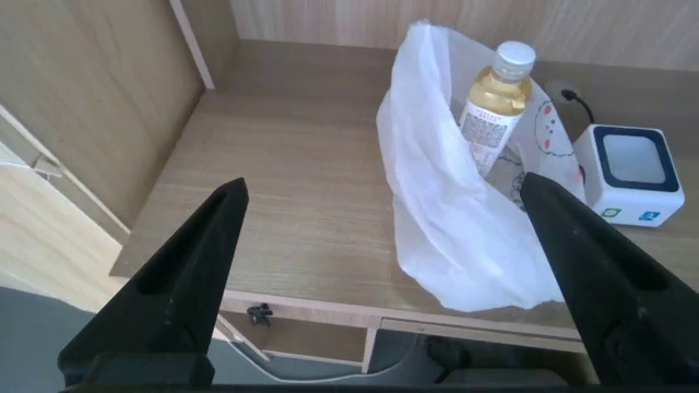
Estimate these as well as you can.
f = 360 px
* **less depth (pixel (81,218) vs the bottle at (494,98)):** the bottle at (494,98)
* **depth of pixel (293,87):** 0.591m
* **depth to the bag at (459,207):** 0.359m
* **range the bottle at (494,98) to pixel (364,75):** 0.283m
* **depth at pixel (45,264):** 0.672m
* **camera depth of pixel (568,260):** 0.103m
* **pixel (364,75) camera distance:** 0.611m
